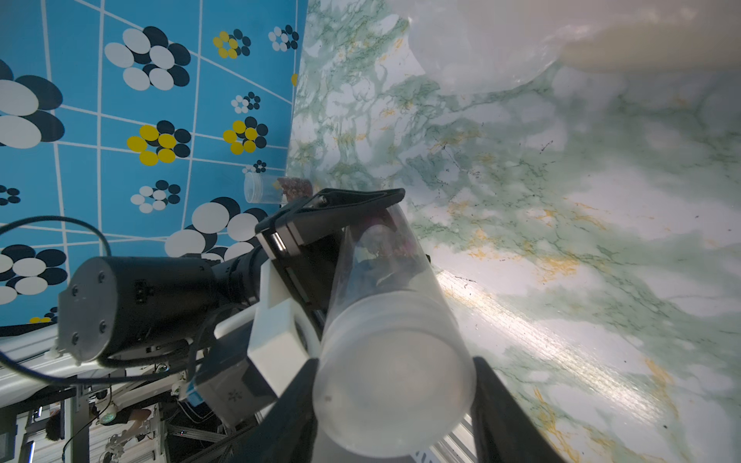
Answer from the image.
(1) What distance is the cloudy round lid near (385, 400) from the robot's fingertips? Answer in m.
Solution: 0.014 metres
